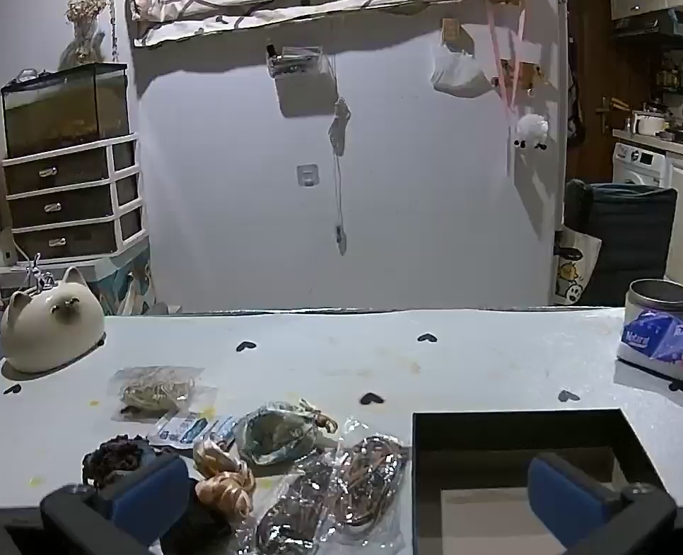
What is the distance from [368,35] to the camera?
49.00 inches

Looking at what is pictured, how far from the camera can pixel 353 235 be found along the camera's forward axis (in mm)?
1428

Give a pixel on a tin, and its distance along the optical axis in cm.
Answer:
[660,301], 66.8 cm

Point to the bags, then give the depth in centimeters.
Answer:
[331,499], 43.0 centimeters

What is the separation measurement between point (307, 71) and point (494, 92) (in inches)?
18.84

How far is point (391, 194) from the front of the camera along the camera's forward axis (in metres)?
1.383

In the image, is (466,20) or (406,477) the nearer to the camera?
(406,477)

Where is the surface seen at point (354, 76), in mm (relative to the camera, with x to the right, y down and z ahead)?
(30, -519, 1286)

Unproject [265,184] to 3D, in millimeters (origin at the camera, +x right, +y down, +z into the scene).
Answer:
(-205, -254, 1403)

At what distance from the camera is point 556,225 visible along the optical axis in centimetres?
138.9

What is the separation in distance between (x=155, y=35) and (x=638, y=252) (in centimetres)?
151.1

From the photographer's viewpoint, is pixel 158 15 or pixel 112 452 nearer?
pixel 112 452

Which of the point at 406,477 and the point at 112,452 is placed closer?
the point at 112,452

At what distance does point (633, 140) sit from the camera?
276.9 cm

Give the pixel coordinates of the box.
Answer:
(522, 488)

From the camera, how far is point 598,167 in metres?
3.231

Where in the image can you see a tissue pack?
[663, 343]

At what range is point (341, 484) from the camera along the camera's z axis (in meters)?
0.446

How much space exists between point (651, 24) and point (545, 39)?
2.017 meters

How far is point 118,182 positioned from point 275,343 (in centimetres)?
77.7

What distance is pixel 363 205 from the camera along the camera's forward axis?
140.1 centimetres
